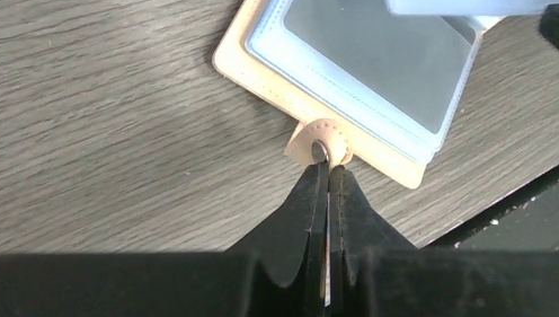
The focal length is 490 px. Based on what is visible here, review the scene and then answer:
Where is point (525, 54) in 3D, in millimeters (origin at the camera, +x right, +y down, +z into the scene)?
(129, -54, 238)

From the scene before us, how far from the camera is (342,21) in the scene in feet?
0.592

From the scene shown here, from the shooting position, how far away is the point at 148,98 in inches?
6.74

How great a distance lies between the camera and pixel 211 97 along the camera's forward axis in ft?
0.589

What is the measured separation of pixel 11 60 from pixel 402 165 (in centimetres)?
14.4

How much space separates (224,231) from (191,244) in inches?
0.52

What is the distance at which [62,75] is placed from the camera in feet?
0.524

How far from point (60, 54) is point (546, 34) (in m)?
0.167

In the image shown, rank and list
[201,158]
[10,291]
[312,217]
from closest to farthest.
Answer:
[10,291] < [312,217] < [201,158]

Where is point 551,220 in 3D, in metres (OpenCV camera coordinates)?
(0.160, 0.037, 0.273)

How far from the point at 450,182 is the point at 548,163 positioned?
0.243 feet

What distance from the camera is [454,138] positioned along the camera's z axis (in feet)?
0.756

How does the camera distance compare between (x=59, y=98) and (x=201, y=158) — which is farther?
(x=201, y=158)

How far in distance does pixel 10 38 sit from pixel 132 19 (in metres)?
0.035

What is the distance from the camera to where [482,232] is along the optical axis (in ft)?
0.826

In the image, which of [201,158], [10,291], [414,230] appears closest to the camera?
[10,291]

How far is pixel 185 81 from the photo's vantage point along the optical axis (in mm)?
175

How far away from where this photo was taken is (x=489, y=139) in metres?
0.240

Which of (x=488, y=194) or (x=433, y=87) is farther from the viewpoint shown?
(x=488, y=194)

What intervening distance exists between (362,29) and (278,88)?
0.132 feet

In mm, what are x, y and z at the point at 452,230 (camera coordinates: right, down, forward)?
(89, 37, 244)

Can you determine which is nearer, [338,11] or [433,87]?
[338,11]

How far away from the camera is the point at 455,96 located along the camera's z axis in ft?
0.678
